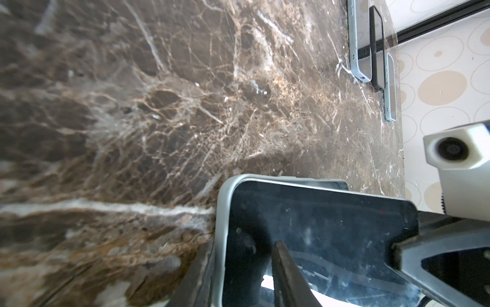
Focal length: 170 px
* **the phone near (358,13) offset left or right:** 0.188 metres right
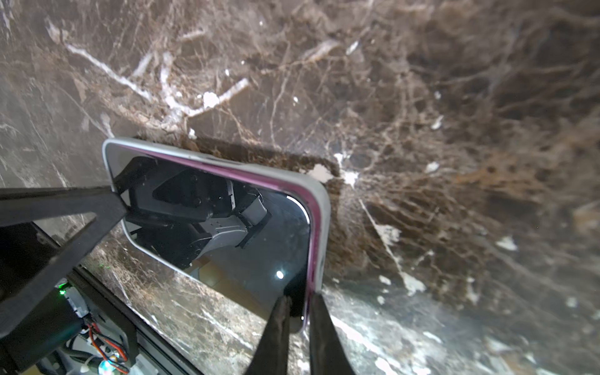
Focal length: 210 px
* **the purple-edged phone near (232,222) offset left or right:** 0.032 metres left
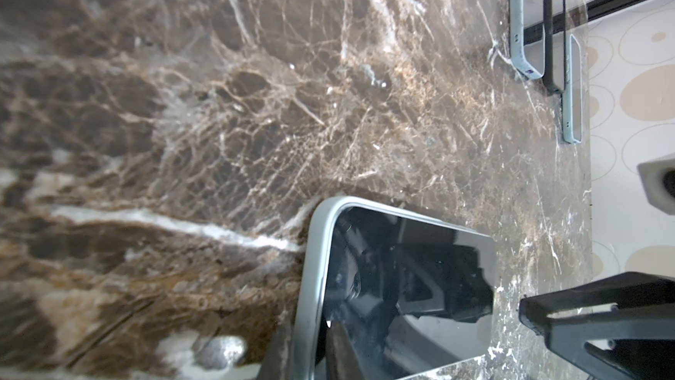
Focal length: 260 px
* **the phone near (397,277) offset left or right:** 0.044 metres right
